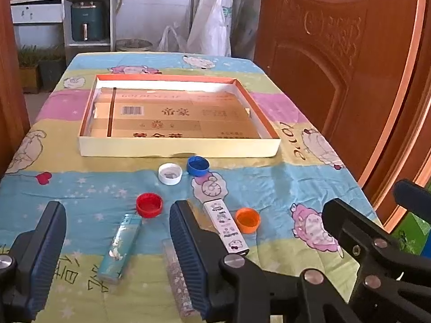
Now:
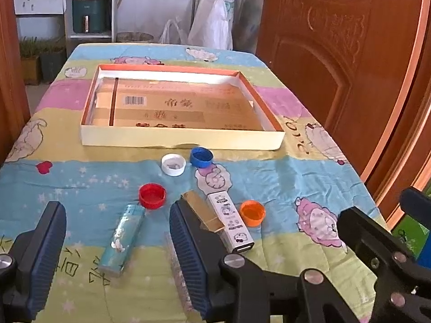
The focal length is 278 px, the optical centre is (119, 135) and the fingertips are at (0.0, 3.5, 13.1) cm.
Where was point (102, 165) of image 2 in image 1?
[100, 175]
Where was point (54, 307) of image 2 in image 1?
[54, 314]
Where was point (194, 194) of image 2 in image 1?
[190, 202]
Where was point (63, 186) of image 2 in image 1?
[62, 197]
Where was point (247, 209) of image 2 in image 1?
[242, 216]
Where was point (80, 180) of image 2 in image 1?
[78, 191]
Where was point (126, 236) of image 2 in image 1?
[124, 245]
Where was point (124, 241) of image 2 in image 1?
[122, 250]
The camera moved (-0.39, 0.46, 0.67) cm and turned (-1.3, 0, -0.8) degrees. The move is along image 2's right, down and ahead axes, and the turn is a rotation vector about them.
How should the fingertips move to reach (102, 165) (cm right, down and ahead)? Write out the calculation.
In image 1: (100, 175)
Lens distortion: small
With the camera's turn undone = (100, 175) rotated by (1.3, 0, 0.8) degrees = (100, 168)
Parallax in y = 168 − 165 = 3 px, too small to triangulate
Estimated depth ≈ 35.3 cm
Right of the camera = (x − centre x) × depth ÷ focal length = (102 − 119) × 35.3 ÷ 278 = -2.2 cm
Down from the camera = (y − centre y) × depth ÷ focal length = (165 − 135) × 35.3 ÷ 278 = 3.8 cm
Offset = (right, down, depth) − fingertips = (-2.2, 3.8, 35.3) − (0.0, 3.5, 13.1) = (-2.2, 0.3, 22.2) cm
Between the fingers? no
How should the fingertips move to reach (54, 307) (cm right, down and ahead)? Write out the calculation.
In image 1: (54, 314)
Lens distortion: too large to triangulate
Estimated depth ≈ 20.0 cm
Right of the camera ≈ -5.5 cm
Down from the camera ≈ 14.6 cm
Offset = (right, down, depth) − fingertips = (-5.5, 14.6, 20.0) − (0.0, 3.5, 13.1) = (-5.5, 11.1, 6.9) cm
Between the fingers? no
